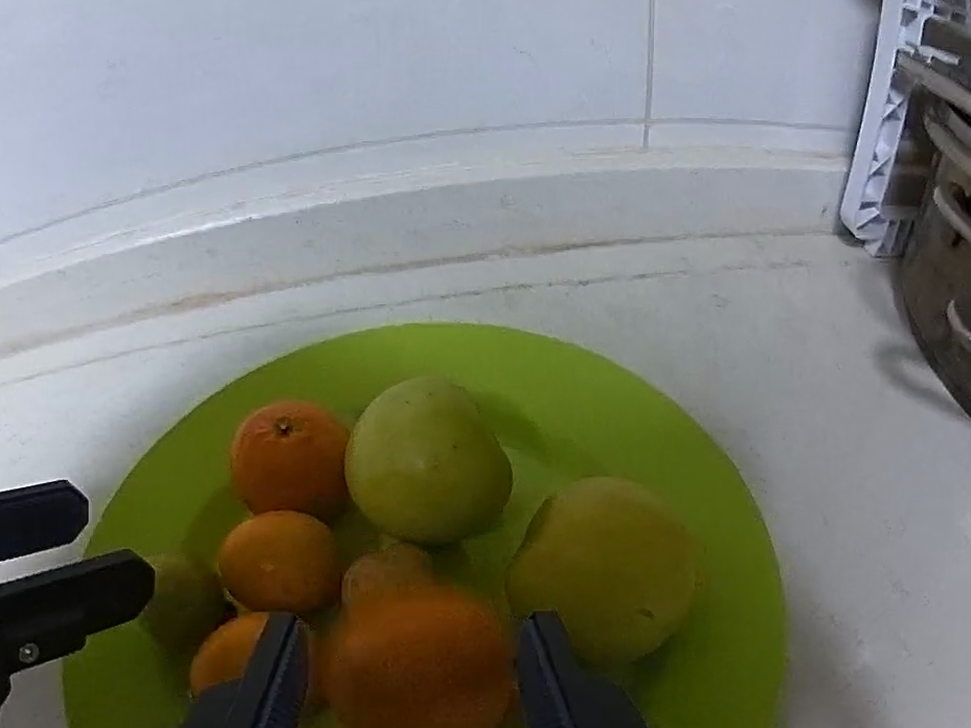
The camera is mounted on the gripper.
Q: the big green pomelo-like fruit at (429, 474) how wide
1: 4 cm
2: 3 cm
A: 1
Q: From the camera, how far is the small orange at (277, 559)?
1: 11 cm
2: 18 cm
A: 2
